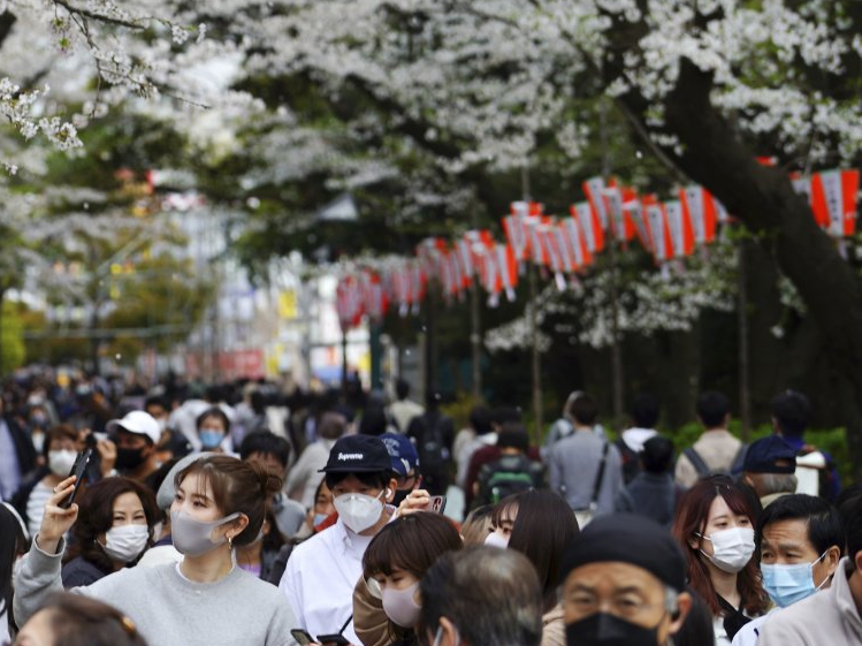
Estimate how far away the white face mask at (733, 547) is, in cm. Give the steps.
Edges: (705, 553), (753, 553)
Actual size ≈ 16.8 cm
Apparent size = 753 − 705 = 48 px
Focal length ≈ 3500 px
Depth = focal length × actual size ÷ apparent size = 3500 × 16.8 ÷ 48 = 1225.0 cm
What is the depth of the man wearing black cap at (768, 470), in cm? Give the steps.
Edges: (767, 435), (766, 505)
Actual size ≈ 32.5 cm
Apparent size = √((767 − 766)² + (505 − 435)²) = 70 px
Depth = focal length × actual size ÷ apparent size = 3500 × 32.5 ÷ 70 = 1625.0 cm
